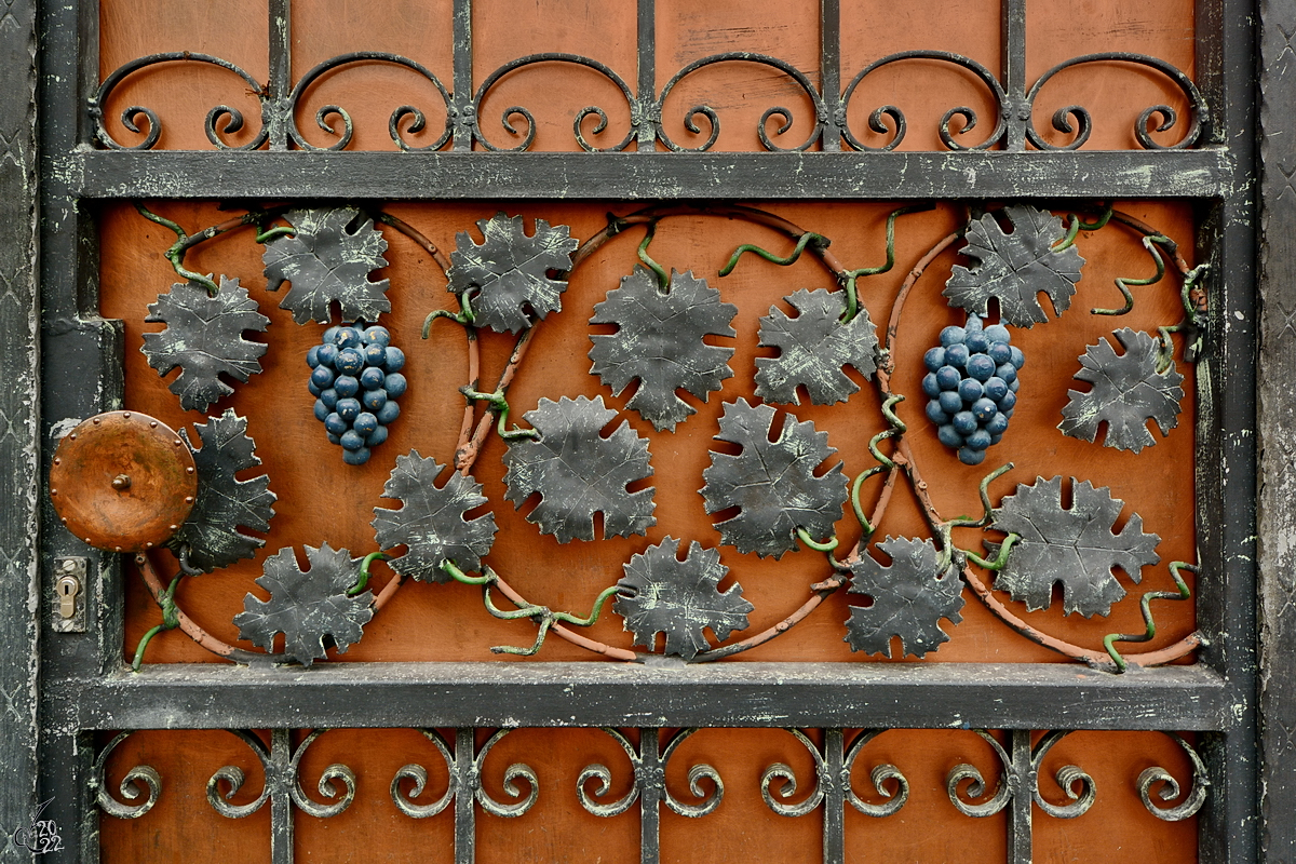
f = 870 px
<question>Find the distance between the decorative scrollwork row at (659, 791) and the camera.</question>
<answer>69.1 centimeters</answer>
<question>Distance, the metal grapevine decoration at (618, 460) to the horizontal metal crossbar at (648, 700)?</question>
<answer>18.9 centimeters</answer>
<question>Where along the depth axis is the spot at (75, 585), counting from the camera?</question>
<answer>68.0 centimeters</answer>
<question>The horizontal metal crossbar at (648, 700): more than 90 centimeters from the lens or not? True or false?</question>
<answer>False</answer>
